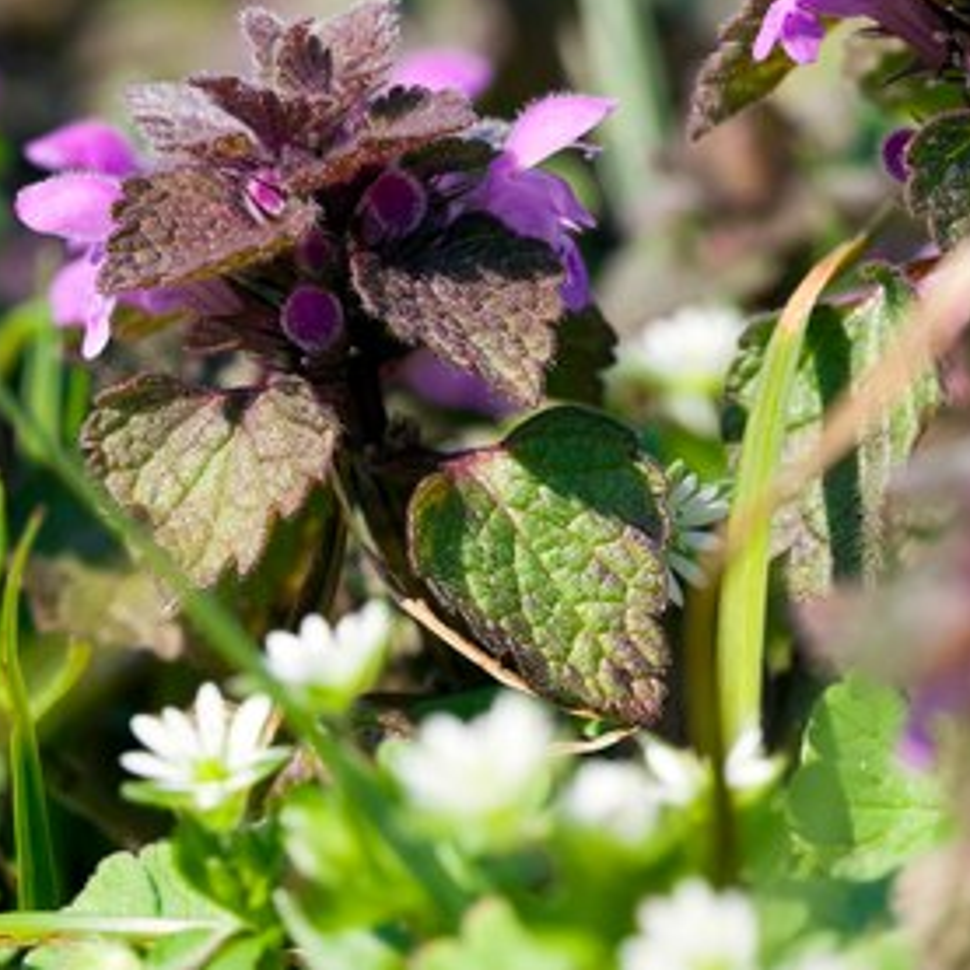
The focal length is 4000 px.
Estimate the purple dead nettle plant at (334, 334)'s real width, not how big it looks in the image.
4 centimeters
